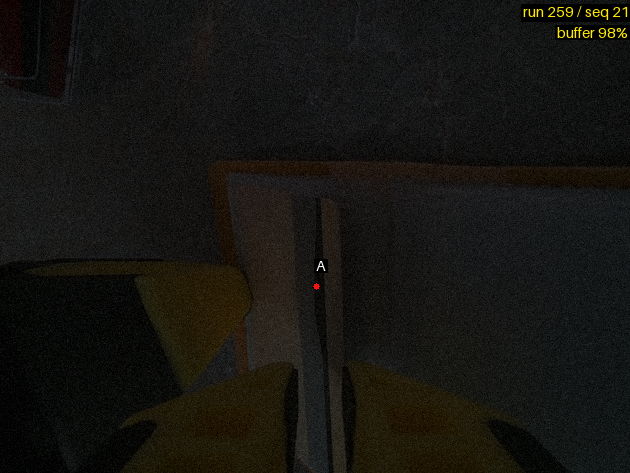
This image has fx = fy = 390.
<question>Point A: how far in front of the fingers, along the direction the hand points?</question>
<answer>Point A is 0.017 m ahead.</answer>
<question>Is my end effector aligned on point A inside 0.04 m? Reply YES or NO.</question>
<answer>YES.</answer>
